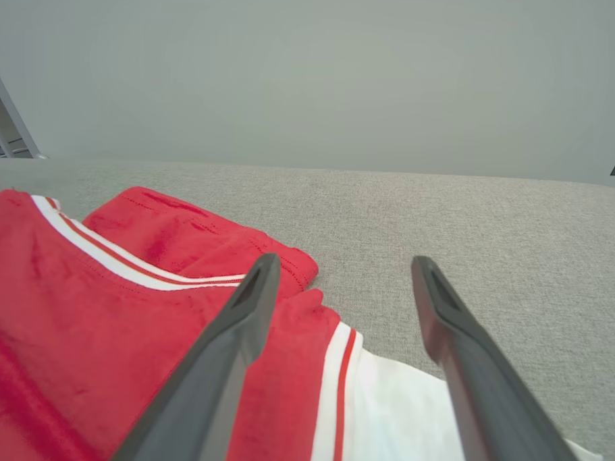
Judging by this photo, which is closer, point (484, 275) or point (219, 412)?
point (219, 412)

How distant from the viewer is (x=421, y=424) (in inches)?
5.75

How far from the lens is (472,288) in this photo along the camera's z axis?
21.3cm

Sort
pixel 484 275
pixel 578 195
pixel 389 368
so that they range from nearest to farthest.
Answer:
pixel 389 368 < pixel 484 275 < pixel 578 195

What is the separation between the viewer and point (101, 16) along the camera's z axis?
548 millimetres

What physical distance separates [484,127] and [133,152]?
668 millimetres

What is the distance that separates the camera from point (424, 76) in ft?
1.643

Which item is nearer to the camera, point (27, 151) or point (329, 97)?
point (329, 97)

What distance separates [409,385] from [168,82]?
621 mm

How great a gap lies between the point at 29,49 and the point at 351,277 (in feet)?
2.437

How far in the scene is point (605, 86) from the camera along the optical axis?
0.454 meters

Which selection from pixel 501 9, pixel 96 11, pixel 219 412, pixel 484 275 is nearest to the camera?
pixel 219 412

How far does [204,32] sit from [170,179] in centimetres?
30.8

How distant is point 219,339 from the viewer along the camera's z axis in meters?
0.075

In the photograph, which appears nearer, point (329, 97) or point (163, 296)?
point (163, 296)

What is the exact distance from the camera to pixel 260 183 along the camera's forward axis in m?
0.352

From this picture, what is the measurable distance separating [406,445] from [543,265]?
0.562 ft

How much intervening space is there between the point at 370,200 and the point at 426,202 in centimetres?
5.4

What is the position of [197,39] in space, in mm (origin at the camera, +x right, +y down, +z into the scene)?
(-174, -304, 538)

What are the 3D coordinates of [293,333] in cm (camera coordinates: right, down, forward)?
(-0.7, 5.4, 17.6)

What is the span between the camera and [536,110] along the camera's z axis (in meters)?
0.494

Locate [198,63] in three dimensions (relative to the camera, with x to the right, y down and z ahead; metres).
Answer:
(-0.179, -0.277, 0.562)

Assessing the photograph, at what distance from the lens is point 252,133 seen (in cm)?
62.0
